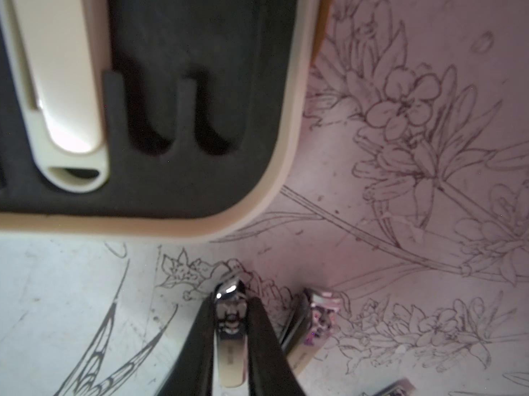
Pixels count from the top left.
Operator: For alignment with the silver nail clipper near (309, 328), would you move the gripper left or right?
Robot: Right.
Operator: How much distance separates the camera from the silver nail clipper near (309, 328)? No need to be exact.
Robot: 4 inches.
